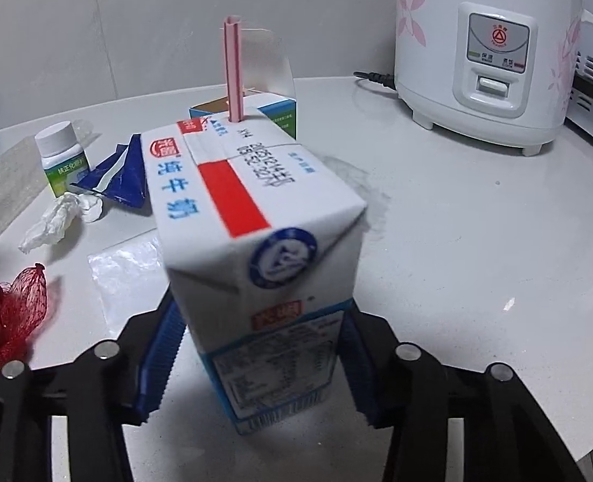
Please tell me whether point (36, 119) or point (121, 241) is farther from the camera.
point (36, 119)
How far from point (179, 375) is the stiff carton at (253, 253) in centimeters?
11.3
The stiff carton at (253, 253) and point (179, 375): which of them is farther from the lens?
point (179, 375)
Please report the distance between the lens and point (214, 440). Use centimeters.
12.1
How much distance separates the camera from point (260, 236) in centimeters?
6.1
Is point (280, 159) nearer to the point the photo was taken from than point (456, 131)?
Yes
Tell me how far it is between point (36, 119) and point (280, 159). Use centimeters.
65.2
